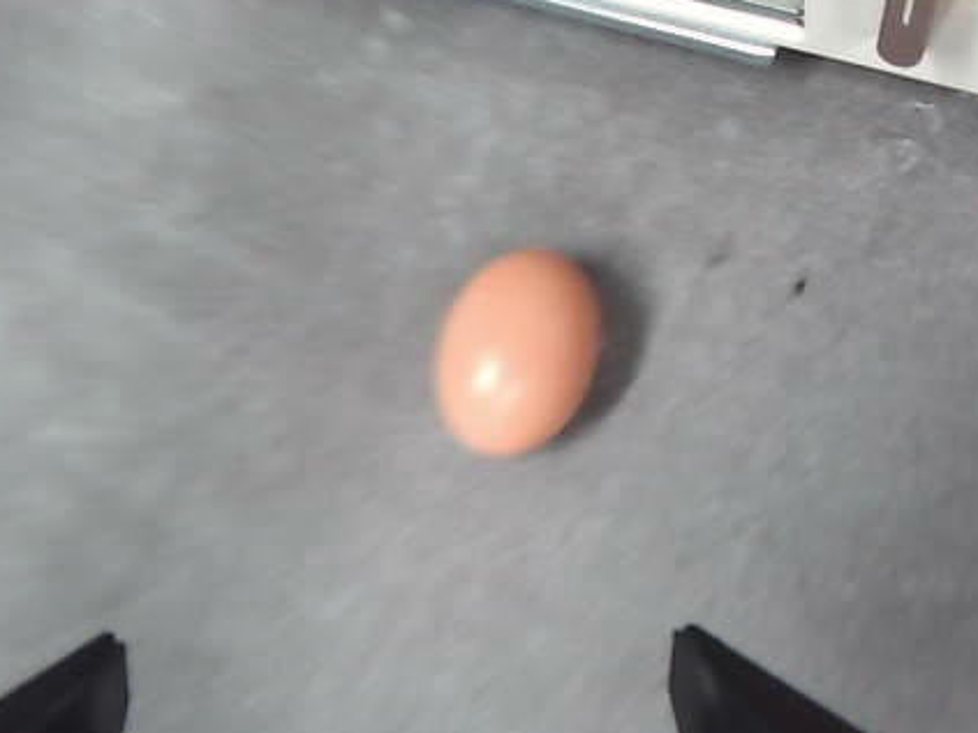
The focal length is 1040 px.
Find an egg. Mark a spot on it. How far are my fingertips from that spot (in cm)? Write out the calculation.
Where the fingertips would meet: pixel (406, 663), depth ≈ 12.3 cm
Egg: pixel (519, 352), depth ≈ 27.8 cm
Ahead = object depth - fingertip depth = 27.8 - 12.3 = 15.5 cm
Right of the fingertips ≈ 3.1 cm
Down from the fingertips ≈ -4.6 cm
Total distance = sqrt(ahead^2 + right^2 + down^2) = sqrt(15.5^2 + 3.1^2 + (-4.6)^2) = 16.5 cm
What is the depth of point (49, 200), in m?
0.399
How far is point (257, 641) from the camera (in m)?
0.320
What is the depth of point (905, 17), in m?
0.222
